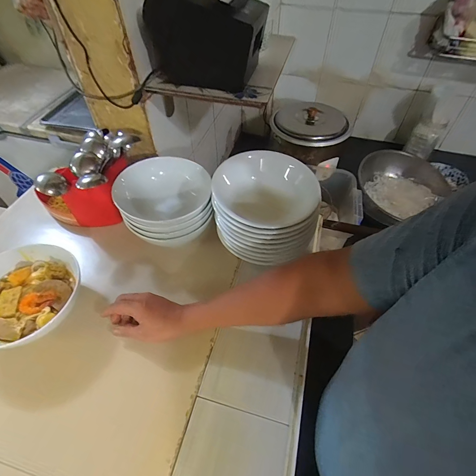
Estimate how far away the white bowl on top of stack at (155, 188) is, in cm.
60.3
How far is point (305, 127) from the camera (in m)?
1.05
